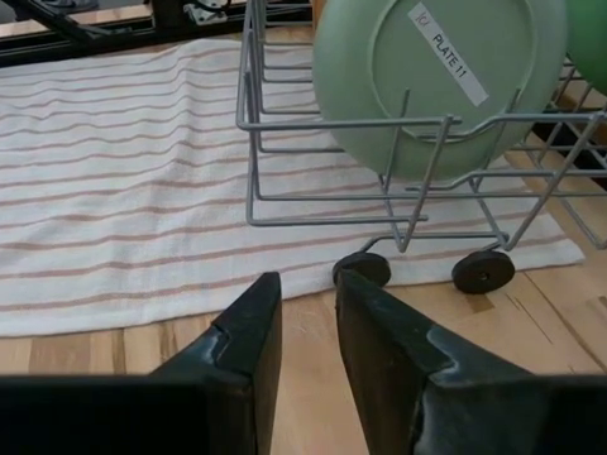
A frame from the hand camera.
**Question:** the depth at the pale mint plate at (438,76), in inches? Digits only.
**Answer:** 13

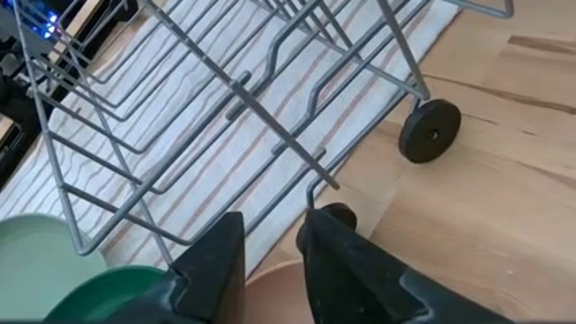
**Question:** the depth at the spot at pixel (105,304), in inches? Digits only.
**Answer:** 14

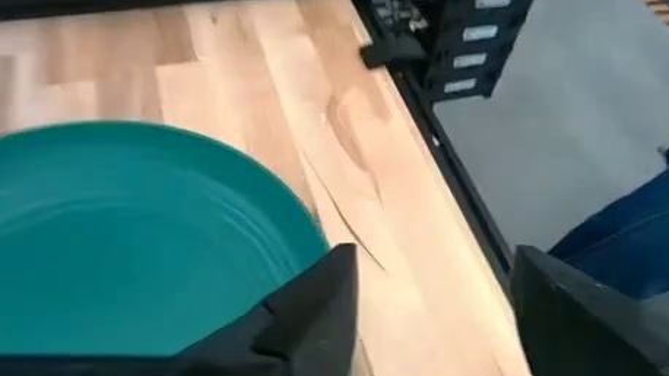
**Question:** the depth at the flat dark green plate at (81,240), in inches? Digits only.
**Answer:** 11

